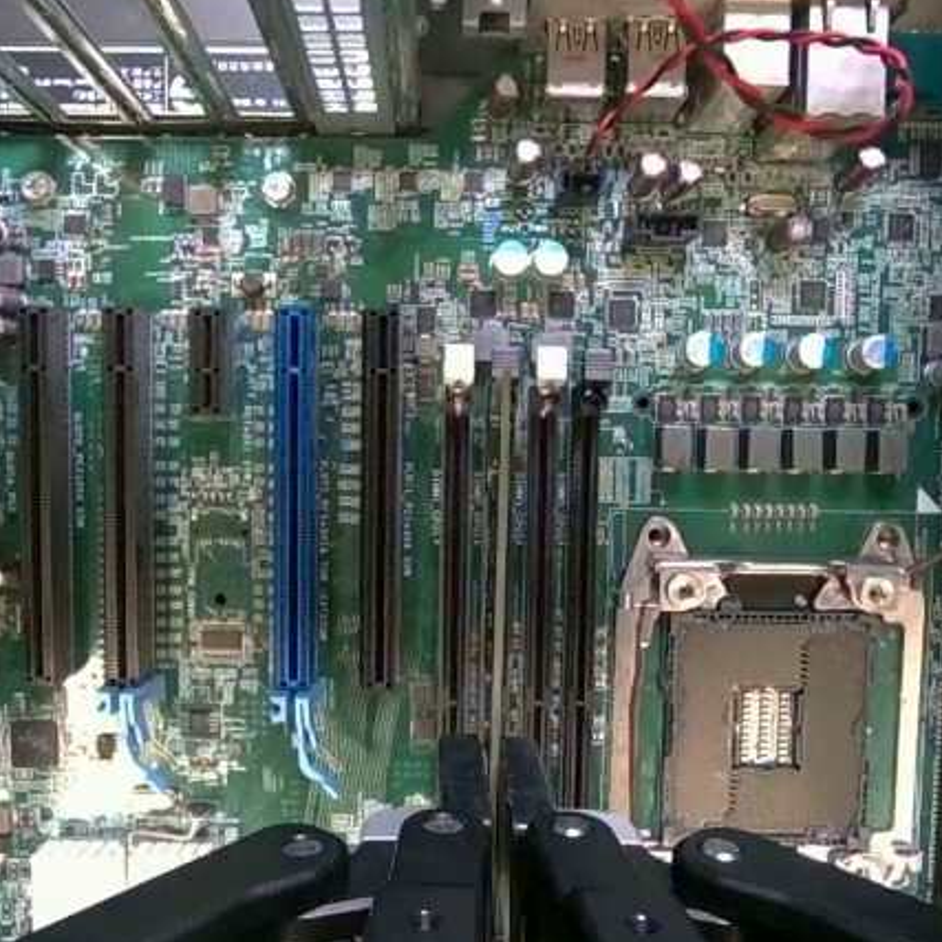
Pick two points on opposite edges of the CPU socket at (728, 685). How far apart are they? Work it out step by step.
Real size ≈ 7.7 cm
Opposite edges: (614, 680), (920, 694)
Size in pixels = √((920 − 614)² + (694 − 680)²) = 306 px
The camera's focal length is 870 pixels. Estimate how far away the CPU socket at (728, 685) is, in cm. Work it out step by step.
Depth = focal length × real size ÷ size in pixels = 870 × 7.7 ÷ 306 = 21.9 cm
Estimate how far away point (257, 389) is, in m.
0.213
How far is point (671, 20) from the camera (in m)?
0.188
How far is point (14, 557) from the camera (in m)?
0.216
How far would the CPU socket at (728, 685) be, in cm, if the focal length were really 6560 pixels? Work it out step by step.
Depth = focal length × real size ÷ size in pixels = 6560 × 7.7 ÷ 306 = 165.1 cm
